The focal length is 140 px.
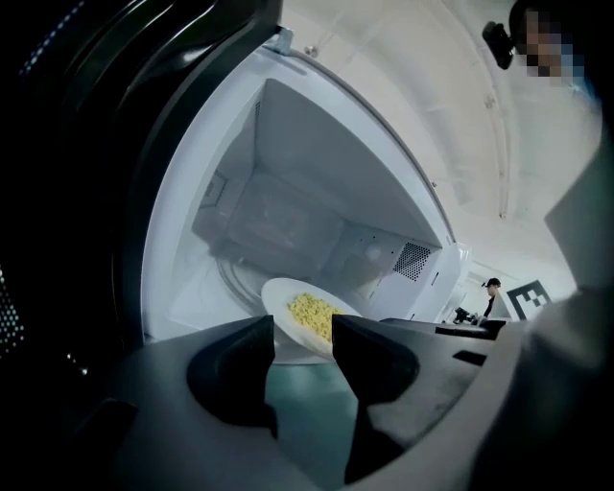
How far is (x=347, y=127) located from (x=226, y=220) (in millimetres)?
295

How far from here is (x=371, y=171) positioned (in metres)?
0.117

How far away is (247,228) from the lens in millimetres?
333

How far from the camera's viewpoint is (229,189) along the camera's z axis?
0.834 ft

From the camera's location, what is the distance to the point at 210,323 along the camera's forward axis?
0.338 ft

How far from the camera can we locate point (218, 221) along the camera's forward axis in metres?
0.265

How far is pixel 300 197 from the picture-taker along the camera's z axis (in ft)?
1.153

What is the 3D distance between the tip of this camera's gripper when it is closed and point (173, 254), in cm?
10.9

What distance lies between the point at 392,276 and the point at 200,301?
0.925 feet

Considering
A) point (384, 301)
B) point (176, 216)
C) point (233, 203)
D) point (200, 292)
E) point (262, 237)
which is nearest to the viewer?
point (176, 216)

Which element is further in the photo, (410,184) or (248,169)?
(248,169)

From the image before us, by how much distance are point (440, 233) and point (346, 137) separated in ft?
0.605

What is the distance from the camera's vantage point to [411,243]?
8.91 inches

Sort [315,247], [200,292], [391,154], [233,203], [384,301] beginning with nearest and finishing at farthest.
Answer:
[391,154] → [200,292] → [384,301] → [233,203] → [315,247]

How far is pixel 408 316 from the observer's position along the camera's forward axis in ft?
0.637

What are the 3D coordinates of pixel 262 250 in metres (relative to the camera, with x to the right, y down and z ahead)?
(-0.112, 0.014, 0.359)

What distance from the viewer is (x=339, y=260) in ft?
1.242

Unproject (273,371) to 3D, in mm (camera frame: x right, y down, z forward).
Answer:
(-36, 141, 129)

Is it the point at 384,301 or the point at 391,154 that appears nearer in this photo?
the point at 391,154

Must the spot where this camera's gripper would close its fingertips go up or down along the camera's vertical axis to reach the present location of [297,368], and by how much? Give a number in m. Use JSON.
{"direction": "down", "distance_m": 0.099}

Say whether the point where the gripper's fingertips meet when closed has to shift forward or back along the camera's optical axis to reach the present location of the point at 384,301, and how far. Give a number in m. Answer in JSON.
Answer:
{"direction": "forward", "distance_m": 0.120}

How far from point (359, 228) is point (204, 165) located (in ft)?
1.147

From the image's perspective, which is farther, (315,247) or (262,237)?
(315,247)

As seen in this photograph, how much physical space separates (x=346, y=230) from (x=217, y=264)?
12.88 inches

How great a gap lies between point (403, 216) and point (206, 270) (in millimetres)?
262

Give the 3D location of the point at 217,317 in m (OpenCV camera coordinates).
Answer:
(-0.081, 0.067, 0.112)

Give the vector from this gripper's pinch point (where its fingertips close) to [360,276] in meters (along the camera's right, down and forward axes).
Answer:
(0.108, 0.015, 0.189)
